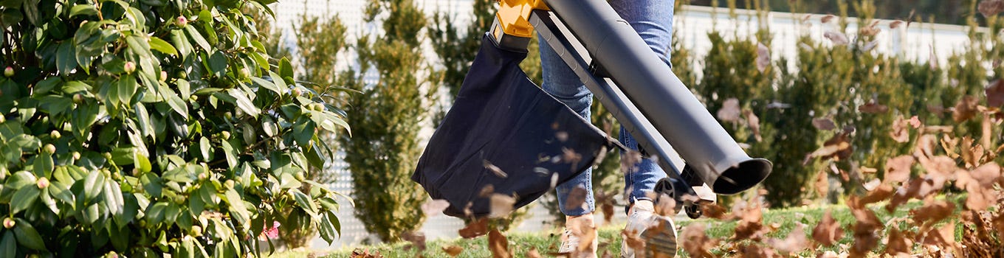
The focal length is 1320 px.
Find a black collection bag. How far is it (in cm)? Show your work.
Location: (504, 139)
Edge pixels: (412, 178), (571, 110)
Apparent size = sqrt((571 - 412)**2 + (178 - 110)**2) = 173 px
Real size ~ 42.0 cm
Distance from the camera = focal length * real size / apparent size = 1320 * 42.0 / 173 = 320.5 cm
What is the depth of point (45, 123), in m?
2.996
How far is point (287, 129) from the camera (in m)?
3.290
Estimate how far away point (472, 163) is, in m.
3.262
